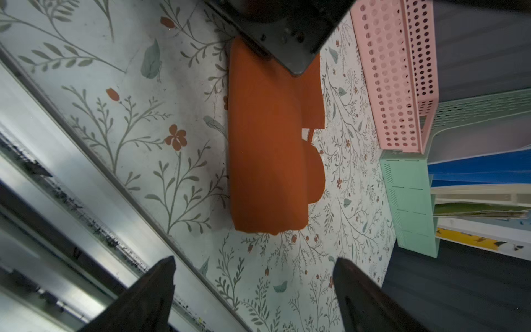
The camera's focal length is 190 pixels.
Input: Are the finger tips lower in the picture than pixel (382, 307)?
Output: No.
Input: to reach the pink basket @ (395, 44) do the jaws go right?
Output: yes
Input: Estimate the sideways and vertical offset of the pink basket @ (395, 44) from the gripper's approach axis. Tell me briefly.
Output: Move the gripper 249 mm right and 117 mm up.
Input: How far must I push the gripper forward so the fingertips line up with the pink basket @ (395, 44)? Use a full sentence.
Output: Along where the gripper points, the separation between its tips and the pink basket @ (395, 44) is 335 mm.
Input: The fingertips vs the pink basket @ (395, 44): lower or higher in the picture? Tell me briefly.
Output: In the picture, the fingertips appear lower than the pink basket @ (395, 44).
